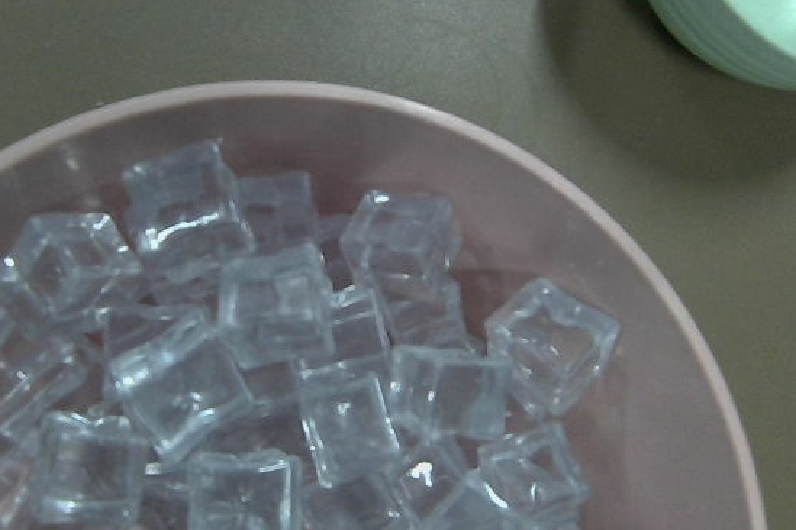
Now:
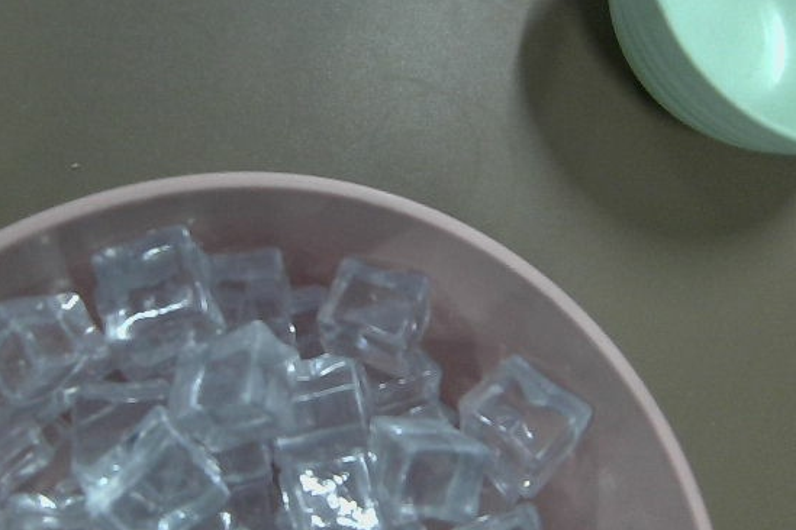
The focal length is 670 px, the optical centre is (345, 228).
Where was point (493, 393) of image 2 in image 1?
[519, 316]
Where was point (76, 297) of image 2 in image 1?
[107, 217]
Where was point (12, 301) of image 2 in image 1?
[46, 215]
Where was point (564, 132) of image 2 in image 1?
[586, 75]
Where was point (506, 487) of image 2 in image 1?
[532, 407]
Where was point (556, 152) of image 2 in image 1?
[577, 95]
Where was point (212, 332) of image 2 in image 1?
[244, 248]
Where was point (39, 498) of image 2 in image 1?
[74, 416]
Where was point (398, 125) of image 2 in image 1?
[418, 67]
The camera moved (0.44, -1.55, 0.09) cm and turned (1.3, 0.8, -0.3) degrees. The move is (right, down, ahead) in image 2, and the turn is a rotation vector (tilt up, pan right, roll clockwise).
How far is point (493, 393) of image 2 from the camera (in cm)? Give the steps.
Same point in image 1: (519, 316)
Lens distortion: small
Without the rotation = (519, 316) rotated by (-1.3, -0.8, 0.3) degrees = (509, 332)
Disparity in y = 332 − 393 = -61 px
Pixels from centre = 332 − 228 = 104 px
Depth = (focal length × move down − pixels from centre × move ahead) / disparity = (670 × (-1.55) − 104 × 0.09) / (-61) = (-1038.5 − 9.36) / (-61) = -1047.86 / (-61) = 17.2 cm
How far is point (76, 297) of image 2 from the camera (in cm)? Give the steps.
Same point in image 1: (107, 217)
Lens distortion: small
Without the rotation = (107, 217) rotated by (-1.3, -0.8, 0.3) degrees = (96, 231)
Disparity in y = 231 − 297 = -66 px
Pixels from centre = 231 − 228 = 3 px
Depth = (focal length × move down − pixels from centre × move ahead) / disparity = (670 × (-1.55) − 3 × 0.09) / (-66) = (-1038.5 − 0.27) / (-66) = -1038.77 / (-66) = 15.7 cm
